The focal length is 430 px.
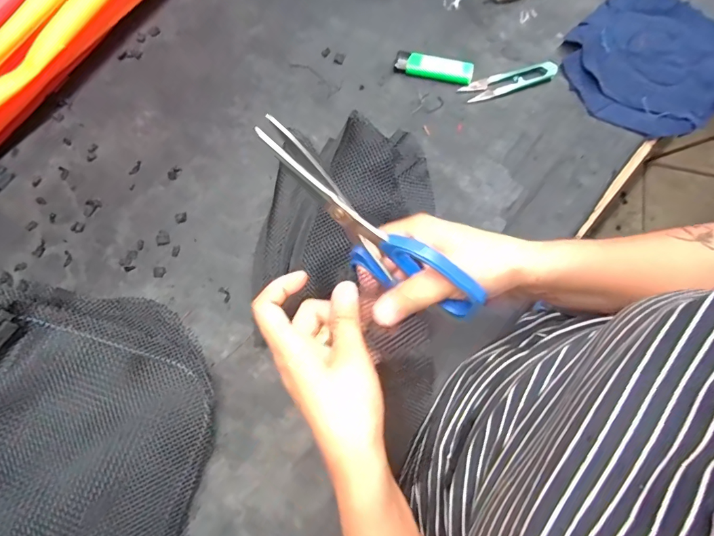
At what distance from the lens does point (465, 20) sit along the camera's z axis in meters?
0.477

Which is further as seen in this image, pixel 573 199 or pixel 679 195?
pixel 679 195

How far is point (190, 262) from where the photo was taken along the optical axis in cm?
40.0

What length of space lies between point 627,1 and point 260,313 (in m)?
0.525

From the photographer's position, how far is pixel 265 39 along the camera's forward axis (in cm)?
47.0

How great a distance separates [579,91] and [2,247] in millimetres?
595

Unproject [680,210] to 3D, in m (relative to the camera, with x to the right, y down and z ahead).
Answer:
(0.986, -0.175, 1.350)

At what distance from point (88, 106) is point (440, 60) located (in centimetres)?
36.8

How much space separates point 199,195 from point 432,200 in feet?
0.752

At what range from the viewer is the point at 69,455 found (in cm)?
33.2

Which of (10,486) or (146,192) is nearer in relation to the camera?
(10,486)

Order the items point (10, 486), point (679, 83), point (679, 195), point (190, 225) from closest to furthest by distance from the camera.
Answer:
point (10, 486), point (190, 225), point (679, 83), point (679, 195)

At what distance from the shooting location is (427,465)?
338 mm

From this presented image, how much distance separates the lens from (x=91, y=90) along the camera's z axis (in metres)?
0.441

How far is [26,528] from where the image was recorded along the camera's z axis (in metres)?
0.309

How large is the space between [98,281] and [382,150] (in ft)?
0.973

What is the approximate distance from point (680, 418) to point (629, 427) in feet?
0.069

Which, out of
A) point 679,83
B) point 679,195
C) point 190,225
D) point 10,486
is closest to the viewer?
point 10,486

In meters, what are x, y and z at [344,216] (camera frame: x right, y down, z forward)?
(-0.009, -0.033, 0.282)

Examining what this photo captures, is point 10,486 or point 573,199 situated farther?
point 573,199

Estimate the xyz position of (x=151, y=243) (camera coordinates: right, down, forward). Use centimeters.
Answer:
(-19.5, -2.3, 40.1)

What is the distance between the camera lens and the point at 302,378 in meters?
0.262

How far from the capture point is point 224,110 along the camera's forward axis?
0.440 m
